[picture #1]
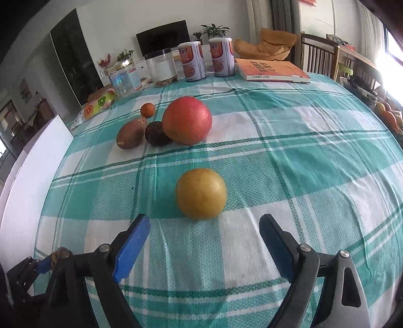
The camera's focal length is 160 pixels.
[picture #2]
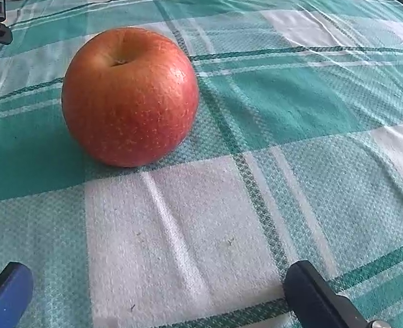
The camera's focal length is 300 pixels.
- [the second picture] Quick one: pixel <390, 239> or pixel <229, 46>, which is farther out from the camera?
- Between pixel <229, 46> and pixel <390, 239>, the greater distance from the camera belongs to pixel <229, 46>.
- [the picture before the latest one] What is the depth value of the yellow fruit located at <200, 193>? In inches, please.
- The yellow fruit located at <200, 193> has a depth from the camera of 5.0 inches.
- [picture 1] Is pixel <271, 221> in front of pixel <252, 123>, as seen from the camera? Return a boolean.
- True
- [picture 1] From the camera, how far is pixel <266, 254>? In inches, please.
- From where the picture was taken, pixel <266, 254> is about 4.6 inches away.
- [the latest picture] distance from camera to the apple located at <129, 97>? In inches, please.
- As far as I can tell, the apple located at <129, 97> is 4.5 inches from the camera.
